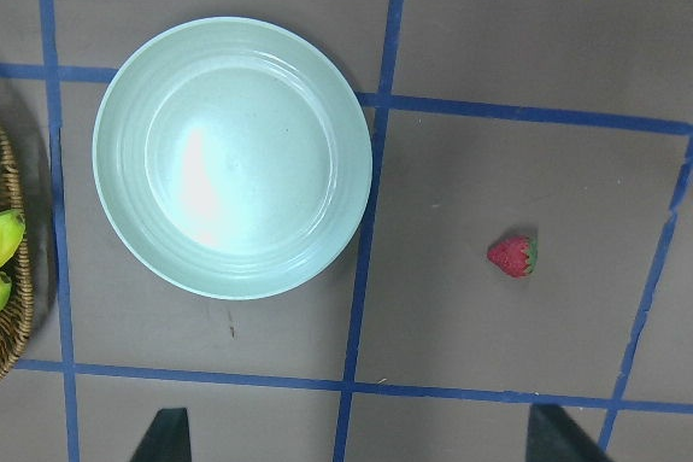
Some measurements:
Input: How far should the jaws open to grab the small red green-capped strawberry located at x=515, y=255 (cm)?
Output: 3.7cm
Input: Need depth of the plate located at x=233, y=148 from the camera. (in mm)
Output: 417mm
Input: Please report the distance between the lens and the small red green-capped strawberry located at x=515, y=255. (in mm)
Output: 426mm
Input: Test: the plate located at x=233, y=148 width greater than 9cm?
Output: yep
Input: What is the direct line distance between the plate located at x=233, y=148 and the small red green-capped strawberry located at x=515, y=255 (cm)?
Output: 22.6cm
